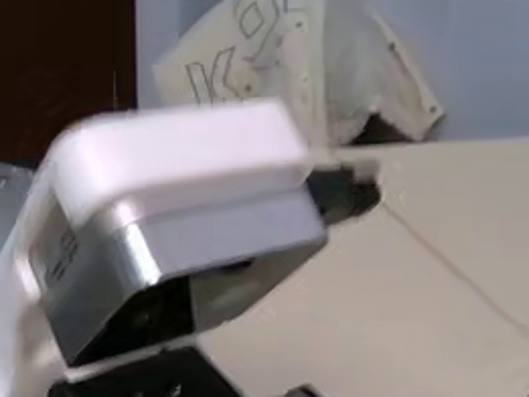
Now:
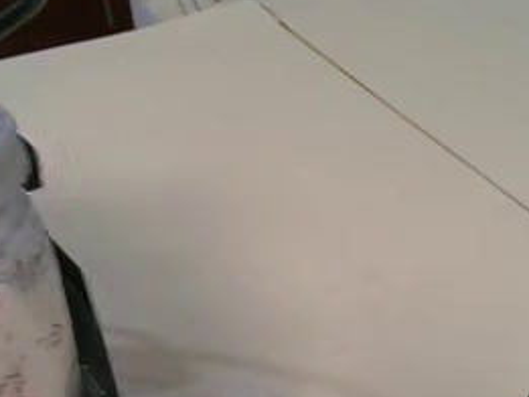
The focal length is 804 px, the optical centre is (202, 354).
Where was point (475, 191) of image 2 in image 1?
out of view
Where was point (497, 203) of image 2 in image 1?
out of view
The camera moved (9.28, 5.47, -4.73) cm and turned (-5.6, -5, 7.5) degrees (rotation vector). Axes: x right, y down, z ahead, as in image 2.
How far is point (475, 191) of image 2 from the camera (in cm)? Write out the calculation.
Match in image 1: out of view, so can't triangulate
Depth ≈ 45.2 cm
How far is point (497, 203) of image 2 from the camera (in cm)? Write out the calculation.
Match in image 1: out of view, so can't triangulate
Depth ≈ 44.0 cm
